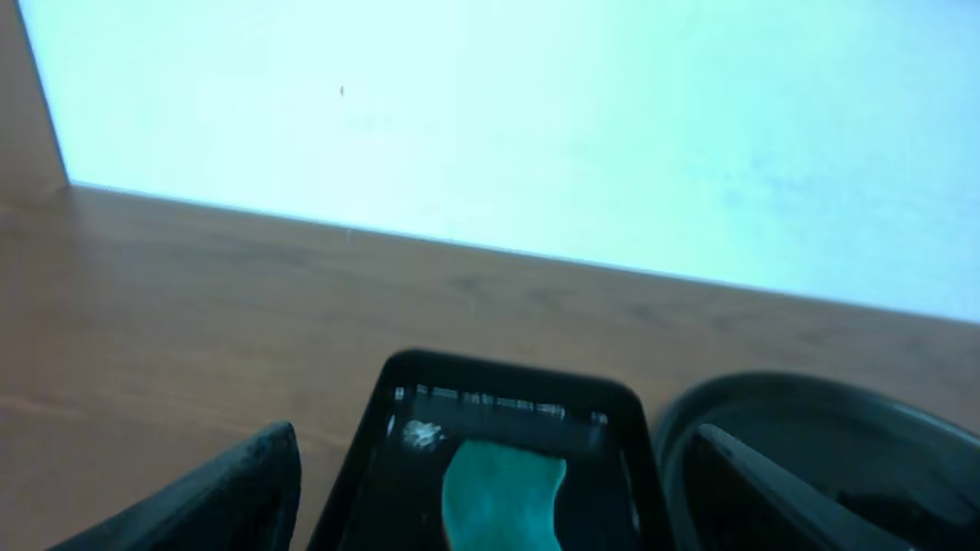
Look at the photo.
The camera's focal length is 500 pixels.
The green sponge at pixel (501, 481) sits 214 millimeters from the gripper's fingertips.
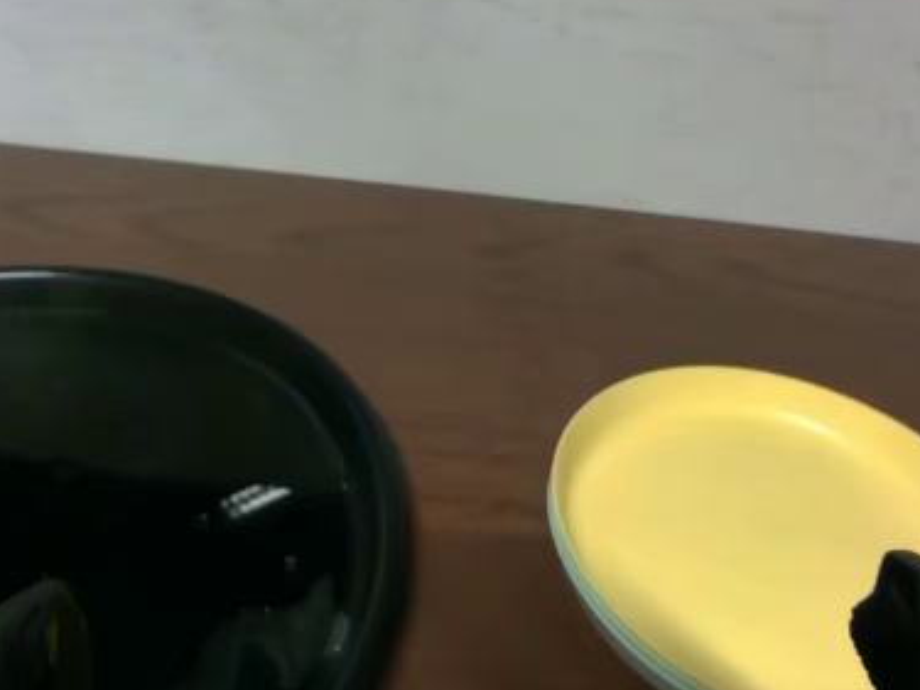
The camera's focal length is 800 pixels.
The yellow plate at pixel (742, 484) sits 289 millimeters from the gripper's fingertips.
